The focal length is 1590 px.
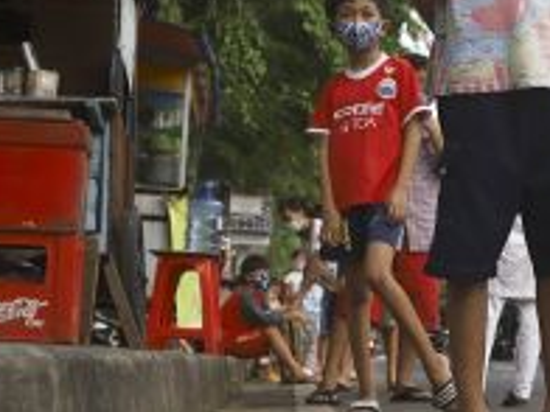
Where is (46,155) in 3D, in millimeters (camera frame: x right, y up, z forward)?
(-796, 178, 5651)

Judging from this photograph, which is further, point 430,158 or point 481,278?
point 430,158

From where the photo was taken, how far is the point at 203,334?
32.2 ft

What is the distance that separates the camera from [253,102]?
15.5 metres

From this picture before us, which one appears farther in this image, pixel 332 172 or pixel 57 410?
pixel 332 172

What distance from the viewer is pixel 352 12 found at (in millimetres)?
6789

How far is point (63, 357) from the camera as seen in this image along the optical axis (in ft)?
10.8

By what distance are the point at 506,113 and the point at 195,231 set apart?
16054mm

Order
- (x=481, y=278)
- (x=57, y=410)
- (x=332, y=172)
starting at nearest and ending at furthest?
1. (x=57, y=410)
2. (x=481, y=278)
3. (x=332, y=172)

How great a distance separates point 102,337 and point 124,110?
1.12 m

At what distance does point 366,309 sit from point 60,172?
2165 millimetres

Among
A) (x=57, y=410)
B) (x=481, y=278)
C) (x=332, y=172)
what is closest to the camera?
(x=57, y=410)

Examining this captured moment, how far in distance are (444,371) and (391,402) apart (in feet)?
5.72

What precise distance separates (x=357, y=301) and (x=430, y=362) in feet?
3.51

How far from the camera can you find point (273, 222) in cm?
2459

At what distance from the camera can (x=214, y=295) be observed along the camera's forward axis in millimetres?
9775

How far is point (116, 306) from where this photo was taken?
6.99 meters

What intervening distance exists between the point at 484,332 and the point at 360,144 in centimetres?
248

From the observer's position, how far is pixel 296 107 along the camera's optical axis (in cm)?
1693

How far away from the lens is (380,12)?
688cm

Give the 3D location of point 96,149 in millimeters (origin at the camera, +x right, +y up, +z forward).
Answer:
(-684, 218, 6216)

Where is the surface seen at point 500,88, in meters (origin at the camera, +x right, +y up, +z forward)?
(0.61, 0.32, 4.24)
